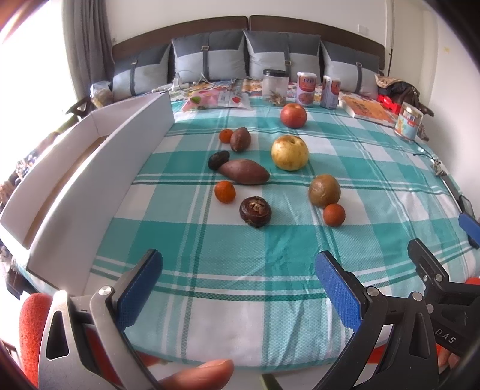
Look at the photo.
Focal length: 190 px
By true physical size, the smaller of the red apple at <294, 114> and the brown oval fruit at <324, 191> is the brown oval fruit.
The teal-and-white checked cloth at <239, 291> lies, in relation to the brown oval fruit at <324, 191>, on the left side of it in the image.
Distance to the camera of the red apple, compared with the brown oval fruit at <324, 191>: farther.
